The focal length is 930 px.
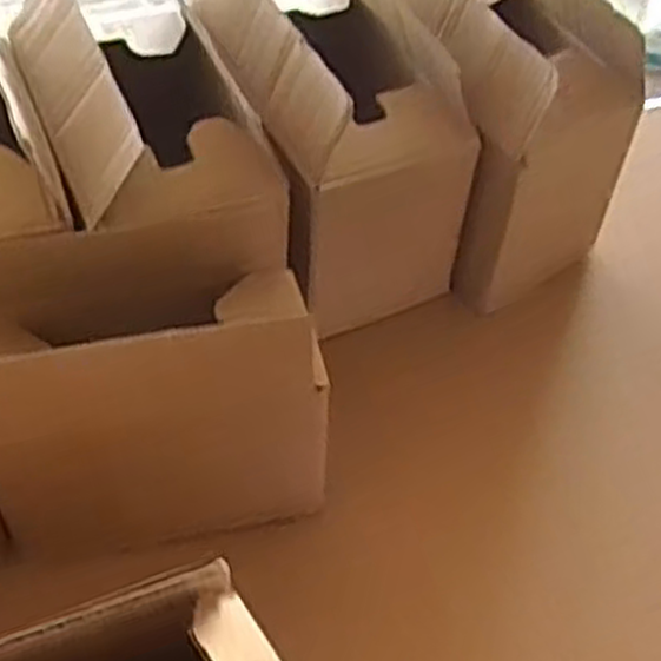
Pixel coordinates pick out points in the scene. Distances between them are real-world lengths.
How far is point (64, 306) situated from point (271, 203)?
145 millimetres

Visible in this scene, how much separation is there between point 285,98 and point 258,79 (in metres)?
0.038

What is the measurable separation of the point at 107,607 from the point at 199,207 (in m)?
0.313

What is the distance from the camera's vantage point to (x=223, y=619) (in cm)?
34.6

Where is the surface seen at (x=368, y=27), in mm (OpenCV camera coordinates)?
(29, -236, 736)

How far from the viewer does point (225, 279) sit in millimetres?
594

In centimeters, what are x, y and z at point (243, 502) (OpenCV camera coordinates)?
(-5.8, 11.5, 62.1)

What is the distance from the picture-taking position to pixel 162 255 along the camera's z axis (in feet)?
1.923

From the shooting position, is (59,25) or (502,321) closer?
(59,25)

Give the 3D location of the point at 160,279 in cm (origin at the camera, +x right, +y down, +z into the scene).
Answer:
(-10.7, -3.2, 59.2)

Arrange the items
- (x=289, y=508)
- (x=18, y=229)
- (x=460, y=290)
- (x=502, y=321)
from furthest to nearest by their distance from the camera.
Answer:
(x=502, y=321) > (x=460, y=290) > (x=289, y=508) > (x=18, y=229)

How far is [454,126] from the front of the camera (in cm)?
63.9

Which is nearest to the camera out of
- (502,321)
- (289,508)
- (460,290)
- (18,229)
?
(18,229)

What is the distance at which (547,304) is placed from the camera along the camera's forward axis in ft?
2.671

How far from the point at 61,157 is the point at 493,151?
0.955 feet

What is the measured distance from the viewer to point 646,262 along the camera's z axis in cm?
125.9

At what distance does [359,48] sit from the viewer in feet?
2.433

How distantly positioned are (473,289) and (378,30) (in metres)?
0.214

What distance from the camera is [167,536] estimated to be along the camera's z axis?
24.35 inches

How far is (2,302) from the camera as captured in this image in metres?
0.570

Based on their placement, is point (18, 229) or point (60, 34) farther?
point (60, 34)

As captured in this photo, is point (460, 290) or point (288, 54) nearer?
point (288, 54)

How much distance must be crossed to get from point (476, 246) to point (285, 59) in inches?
8.07
